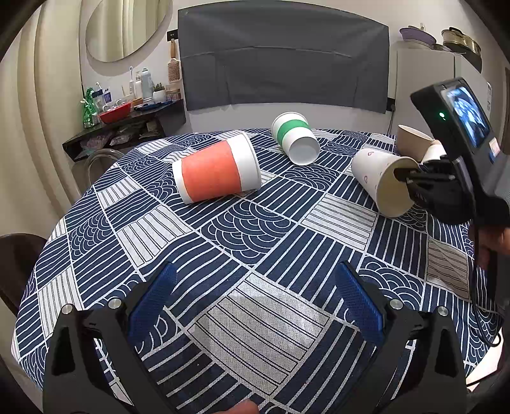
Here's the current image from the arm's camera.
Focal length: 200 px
- approx. length of the orange-banded cup at (217, 172): 91 millimetres.
- farther from viewpoint the green-banded cup at (295, 137) vs the round bench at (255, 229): The green-banded cup.
- distance camera to the orange-banded cup at (217, 172): 201 millimetres.
